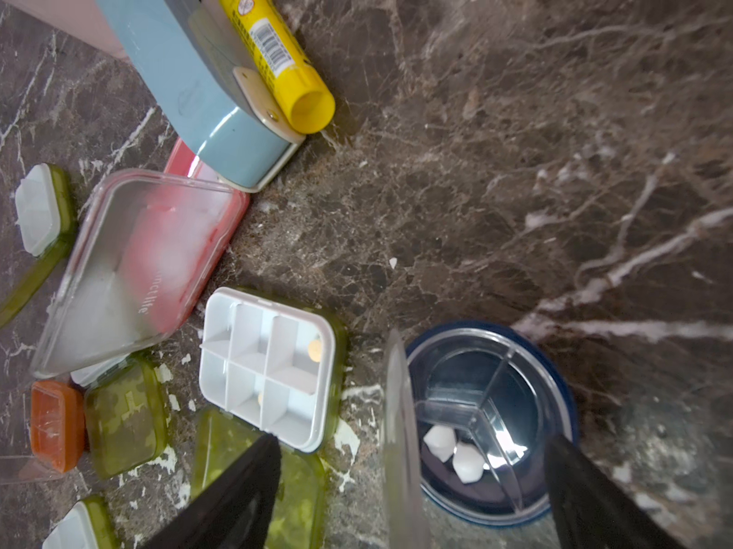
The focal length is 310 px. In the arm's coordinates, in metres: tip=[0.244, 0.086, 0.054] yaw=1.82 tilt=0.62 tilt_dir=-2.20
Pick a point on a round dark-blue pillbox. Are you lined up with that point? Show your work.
Round dark-blue pillbox: pixel (491, 423)
Where the gripper would land, going straight down: (447, 406)
Offset right in the picture: about 0.019 m
Offset up in the picture: about -0.004 m
Picture right, in the arm's axes = (cos(yaw), sin(yaw)) = (cos(1.82), sin(1.82)) = (-0.247, 0.969)
Picture up, in the arm's axes = (-sin(yaw), cos(yaw)) = (-0.969, -0.247)
Move = offset right * picture right + offset up * picture up = 0.019 * (-0.247, 0.969) + (-0.004) * (-0.969, -0.247) = (-0.001, 0.019) m
New position = tip + move = (0.244, 0.086) + (-0.001, 0.019) = (0.243, 0.105) m
Length of the move = sqrt((-0.001)^2 + 0.019^2) = 0.019 m
Lined up (within 0.02 m)? 0.019 < 0.02, so yes
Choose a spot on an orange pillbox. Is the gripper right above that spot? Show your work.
Orange pillbox: pixel (55, 423)
Where the gripper would land, going straight down: (447, 406)
Offset right in the picture: about -0.366 m
Offset up in the picture: about -0.074 m
Picture right, in the arm's axes = (cos(yaw), sin(yaw)) = (cos(1.82), sin(1.82)) = (-0.247, 0.969)
Picture up, in the arm's axes = (-sin(yaw), cos(yaw)) = (-0.969, -0.247)
Move = offset right * picture right + offset up * picture up = -0.366 * (-0.247, 0.969) + (-0.074) * (-0.969, -0.247) = (0.162, -0.336) m
New position = tip + move = (0.244, 0.086) + (0.162, -0.336) = (0.406, -0.250) m
Length of the move = sqrt(0.162^2 + (-0.336)^2) = 0.373 m
Lined up (within 0.02 m)? 0.373 >= 0.02, so no
